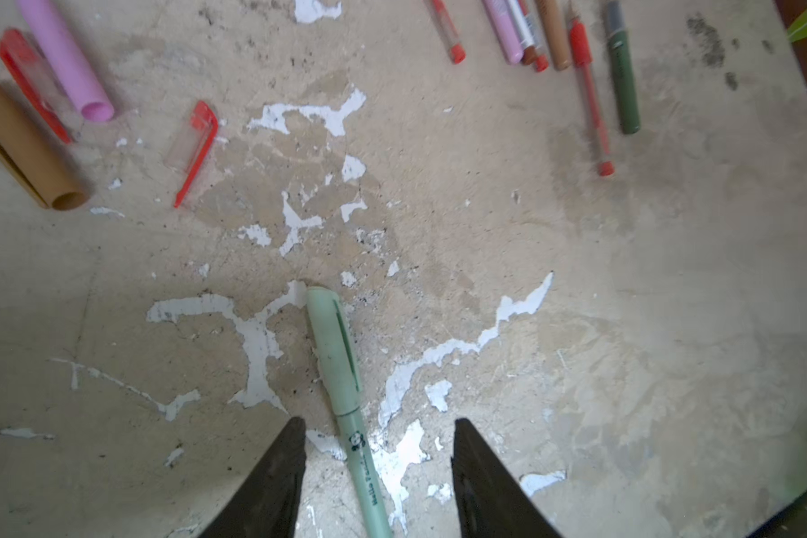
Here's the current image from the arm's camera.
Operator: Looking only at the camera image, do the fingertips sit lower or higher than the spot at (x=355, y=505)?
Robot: Higher.
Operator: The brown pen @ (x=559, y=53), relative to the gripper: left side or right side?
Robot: Right.
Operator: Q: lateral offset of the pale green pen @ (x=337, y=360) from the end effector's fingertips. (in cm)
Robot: 1.8 cm left.
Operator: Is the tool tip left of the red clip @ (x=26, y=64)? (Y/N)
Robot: N.
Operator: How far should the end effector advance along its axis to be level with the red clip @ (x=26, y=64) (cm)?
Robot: 9.9 cm.
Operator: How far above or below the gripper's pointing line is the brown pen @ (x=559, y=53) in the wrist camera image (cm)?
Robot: 12.0 cm up.
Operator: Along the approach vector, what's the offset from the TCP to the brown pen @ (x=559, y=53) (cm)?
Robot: 20.8 cm.
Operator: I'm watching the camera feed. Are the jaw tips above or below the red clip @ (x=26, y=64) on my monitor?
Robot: Below.
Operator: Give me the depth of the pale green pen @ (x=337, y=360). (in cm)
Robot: 14.3 cm.
